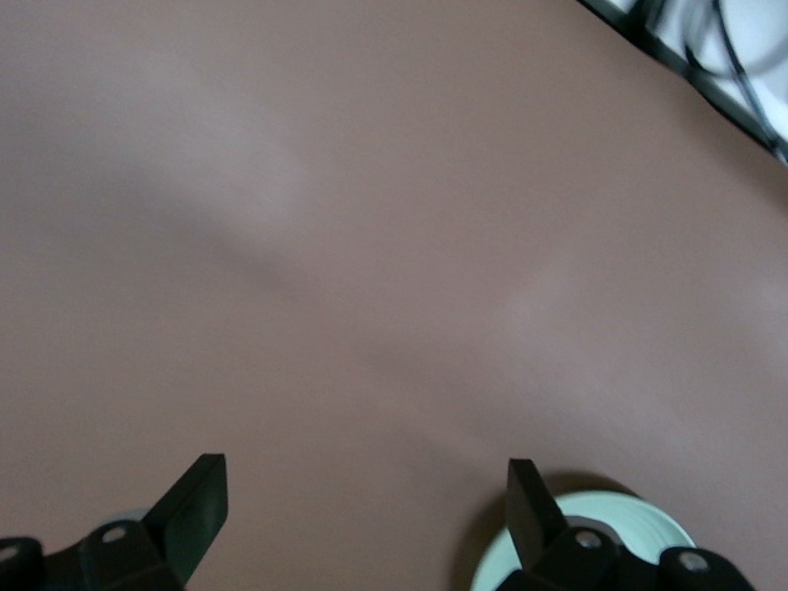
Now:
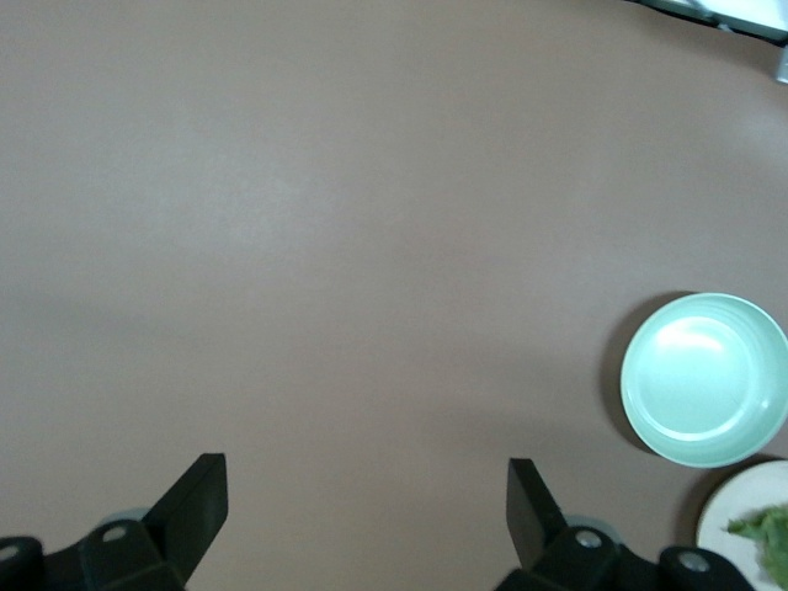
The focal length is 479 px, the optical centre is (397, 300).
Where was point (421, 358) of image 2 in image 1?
[228, 442]
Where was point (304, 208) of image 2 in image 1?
[137, 180]
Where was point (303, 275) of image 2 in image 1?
[103, 271]
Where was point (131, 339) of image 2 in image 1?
out of view
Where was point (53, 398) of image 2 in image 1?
out of view
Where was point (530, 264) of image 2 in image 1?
[419, 369]
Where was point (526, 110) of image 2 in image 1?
[491, 162]
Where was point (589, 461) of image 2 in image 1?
out of view
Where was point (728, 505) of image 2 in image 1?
out of view
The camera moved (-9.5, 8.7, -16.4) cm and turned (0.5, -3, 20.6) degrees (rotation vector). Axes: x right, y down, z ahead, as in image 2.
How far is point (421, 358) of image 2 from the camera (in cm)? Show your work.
Same point in image 1: (228, 442)
Lens distortion: small
Without the rotation = (228, 442) rotated by (-0.5, 3, -20.6) degrees = (315, 490)
Disparity in y = 490 - 358 = 132 px
Pixels from centre = 490 - 300 = 190 px
Depth = (focal length × move down - pixels from centre × move ahead) / disparity = (479 × 8.7 - 190 × (-16.4)) / 132 = (4167.3 - (-3116)) / 132 = 7283.3 / 132 = 55.2 cm
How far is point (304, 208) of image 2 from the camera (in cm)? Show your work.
Same point in image 1: (137, 180)
Lens distortion: small
Without the rotation = (137, 180) rotated by (-0.5, 3, -20.6) degrees = (145, 279)
Disparity in x = 145 - 304 = -159 px
Pixels from centre = 145 - 397 = -252 px
Depth = (focal length × move right - pixels from centre × move ahead) / disparity = (479 × (-9.5) - (-252) × (-16.4)) / (-159) = (-4550.5 - 4132.8) / (-159) = -8683.3 / (-159) = 54.6 cm
